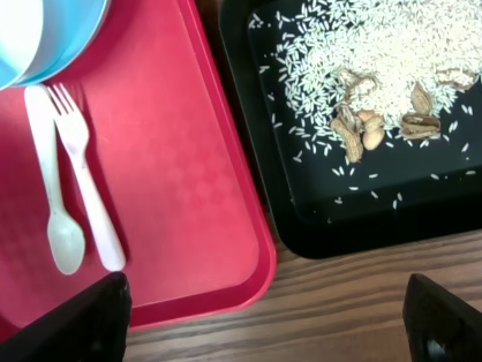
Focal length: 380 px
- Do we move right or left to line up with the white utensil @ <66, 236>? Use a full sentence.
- Relative to the end effector, the white utensil @ <66, 236> falls on the left.
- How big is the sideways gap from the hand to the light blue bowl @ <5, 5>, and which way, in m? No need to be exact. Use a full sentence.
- Measured left/right from the fingertips, the light blue bowl sits 0.20 m to the left.
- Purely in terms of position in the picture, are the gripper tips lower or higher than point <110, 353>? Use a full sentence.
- The gripper tips are higher in the picture.
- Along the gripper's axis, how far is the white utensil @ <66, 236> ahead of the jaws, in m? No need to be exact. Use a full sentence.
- The white utensil @ <66, 236> lies ahead of the gripper tips, along the gripper axis, by 0.18 m.
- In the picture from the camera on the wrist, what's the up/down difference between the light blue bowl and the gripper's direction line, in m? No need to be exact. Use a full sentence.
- In end-effector coordinates, the vertical delta from the gripper's pointing axis to the light blue bowl is 0.06 m up.
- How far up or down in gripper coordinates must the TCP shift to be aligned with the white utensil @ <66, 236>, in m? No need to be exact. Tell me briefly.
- Shift 0.12 m down.
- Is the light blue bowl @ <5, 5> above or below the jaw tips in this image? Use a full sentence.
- In the image, the light blue bowl @ <5, 5> is above the jaw tips.
